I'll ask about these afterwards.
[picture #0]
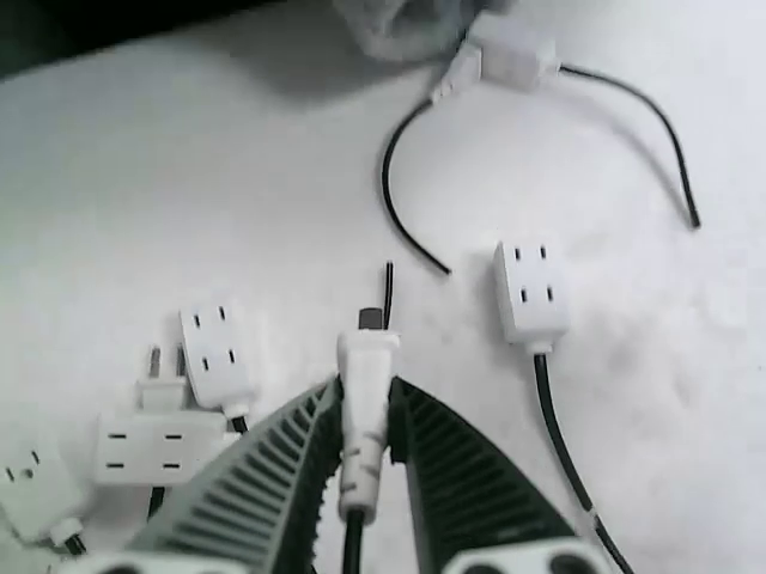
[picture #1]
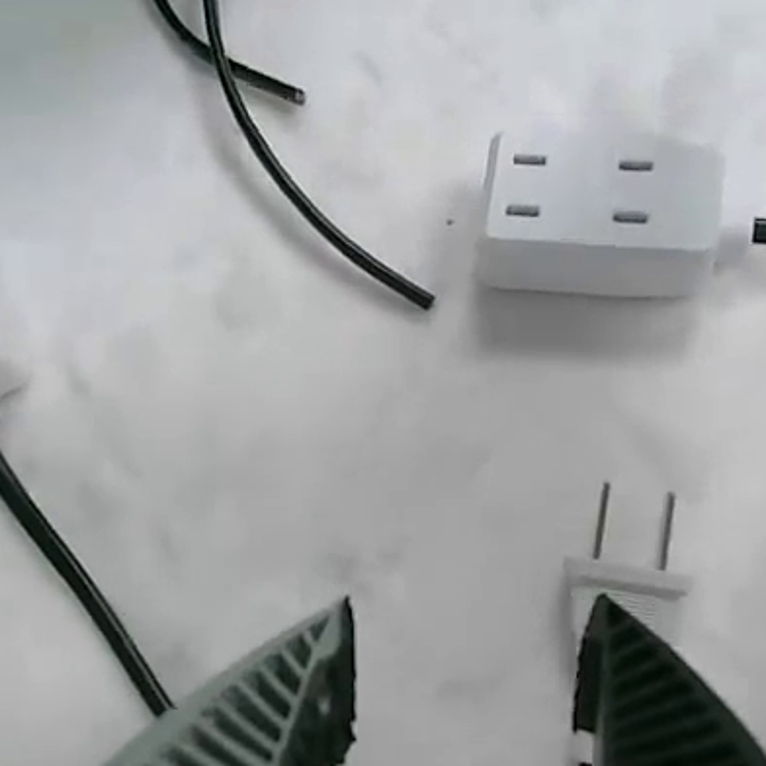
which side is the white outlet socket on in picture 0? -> Left.
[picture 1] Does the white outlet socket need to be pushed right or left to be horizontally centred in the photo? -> Left.
